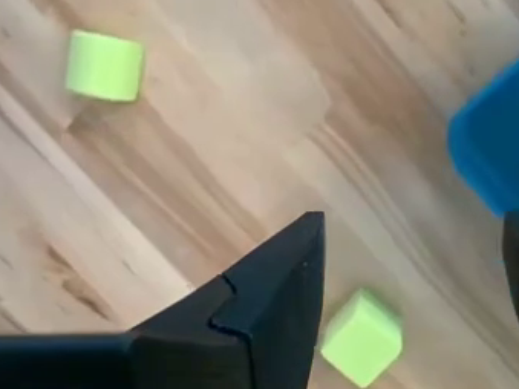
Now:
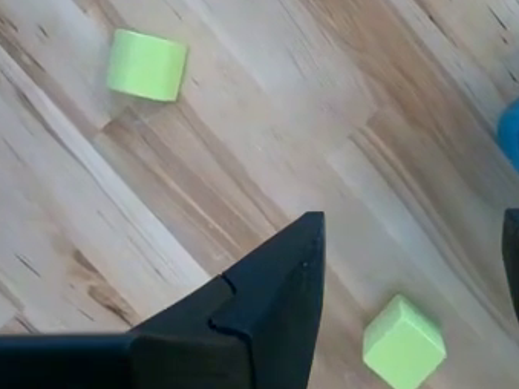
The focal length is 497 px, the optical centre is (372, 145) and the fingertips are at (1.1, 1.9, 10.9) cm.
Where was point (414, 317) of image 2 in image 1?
[372, 309]
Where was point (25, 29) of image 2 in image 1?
out of view
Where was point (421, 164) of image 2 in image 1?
[380, 160]
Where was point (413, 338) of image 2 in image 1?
[371, 330]
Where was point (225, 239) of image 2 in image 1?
[189, 233]
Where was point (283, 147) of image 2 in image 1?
[243, 144]
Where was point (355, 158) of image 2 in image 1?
[314, 154]
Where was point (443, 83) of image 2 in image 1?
[399, 78]
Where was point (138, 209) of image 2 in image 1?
[105, 205]
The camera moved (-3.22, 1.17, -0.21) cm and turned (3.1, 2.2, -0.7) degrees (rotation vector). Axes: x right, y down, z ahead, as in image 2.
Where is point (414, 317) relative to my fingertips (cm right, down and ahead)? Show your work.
In image 1: (372, 309)
Lens distortion: small
Without the rotation = (372, 309) rotated by (-3.1, -2.2, 0.7) degrees = (351, 339)
Shift in x = 351 - 414 = -63 px
Pixels from centre = 351 - 372 = -21 px
Depth = (focal length * move right - pixels from centre * move ahead) / shift = (497 * (-3.22) - (-21) * (-0.21)) / (-63) = (-1600.34 - 4.41) / (-63) = -1604.75 / (-63) = 25.5 cm
Right of the camera = (x - centre x) * depth / focal length = (414 - 372) * 25.5 / 497 = 2.2 cm
Down from the camera = (y - centre y) * depth / focal length = (317 - 145) * 25.5 / 497 = 8.8 cm
From the fingertips = (right, down, depth) - fingertips = (2.2, 8.8, 25.5) - (1.1, 1.9, 10.9) = (1.1, 6.9, 14.6) cm
Between the fingers? no
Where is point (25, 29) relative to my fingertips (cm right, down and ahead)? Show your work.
In image 1: out of view, so can't triangulate
Estimated depth ≈ 25.7 cm
Right of the camera ≈ -18.2 cm
Down from the camera ≈ -6.1 cm
From the fingertips = (right, down, depth) - fingertips = (-18.2, -6.1, 25.7) - (1.1, 1.9, 10.9) = (-19.3, -8.0, 14.8) cm
Between the fingers? no
